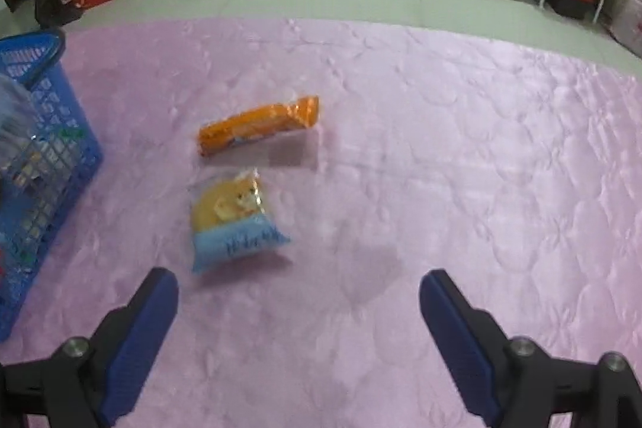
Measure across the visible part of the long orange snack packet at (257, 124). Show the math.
Physical size ≈ 10.1 cm
Edges: (198, 141), (318, 108)
Size in pixels = √((318 - 198)² + (141 - 108)²) = 124 px
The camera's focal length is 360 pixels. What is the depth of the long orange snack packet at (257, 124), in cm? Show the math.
Depth = focal length · physical size / size in pixels = 360 · 10.1 / 124 = 29.3 cm
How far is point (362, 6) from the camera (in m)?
1.228
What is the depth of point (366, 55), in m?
0.358
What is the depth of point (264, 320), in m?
0.215
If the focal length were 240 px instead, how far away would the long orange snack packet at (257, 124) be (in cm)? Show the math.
Depth = focal length · physical size / size in pixels = 240 · 10.1 / 124 = 19.5 cm
